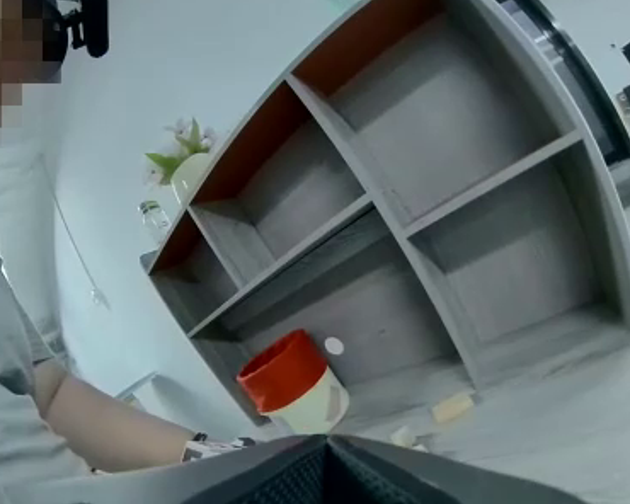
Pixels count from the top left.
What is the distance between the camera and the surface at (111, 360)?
1739 millimeters

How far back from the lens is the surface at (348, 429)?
417 millimeters

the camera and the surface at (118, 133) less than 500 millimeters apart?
Nope

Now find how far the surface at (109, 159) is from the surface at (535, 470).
1421 millimeters

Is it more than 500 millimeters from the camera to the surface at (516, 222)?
Nope

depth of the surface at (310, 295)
586 millimeters

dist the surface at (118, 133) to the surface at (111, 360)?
1890 millimeters

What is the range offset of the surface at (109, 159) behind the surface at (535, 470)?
737 millimeters

